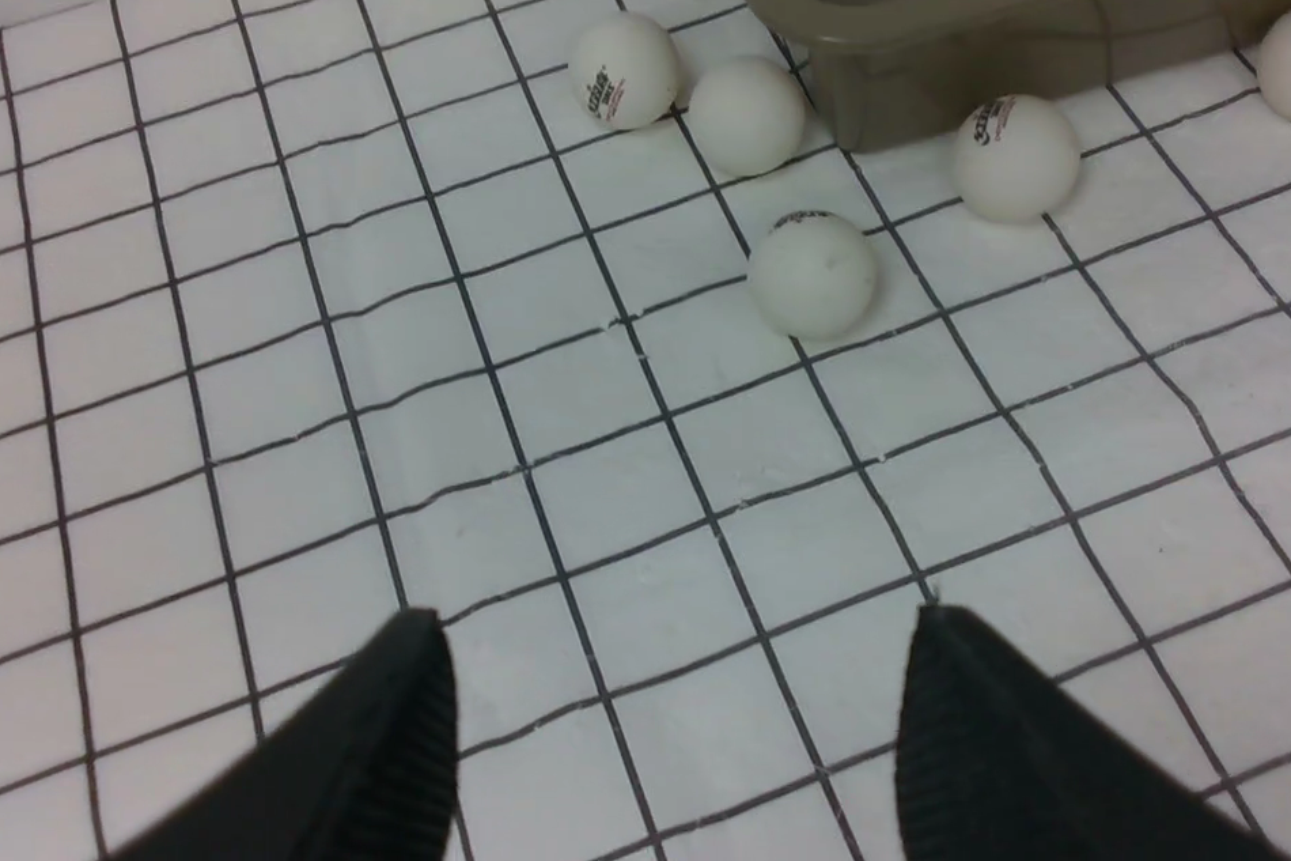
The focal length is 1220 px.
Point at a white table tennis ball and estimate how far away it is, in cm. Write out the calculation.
Pixel: (810, 268)
Edge pixels: (770, 326), (855, 227)
Size in pixels = sqrt((855 - 770)^2 + (326 - 227)^2) = 130 px
Actual size ≈ 4.1 cm
Distance = focal length * actual size / size in pixels = 1220 * 4.1 / 130 = 38.5 cm
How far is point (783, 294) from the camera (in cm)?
37.7
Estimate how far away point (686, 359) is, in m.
0.40
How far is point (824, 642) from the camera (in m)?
0.35
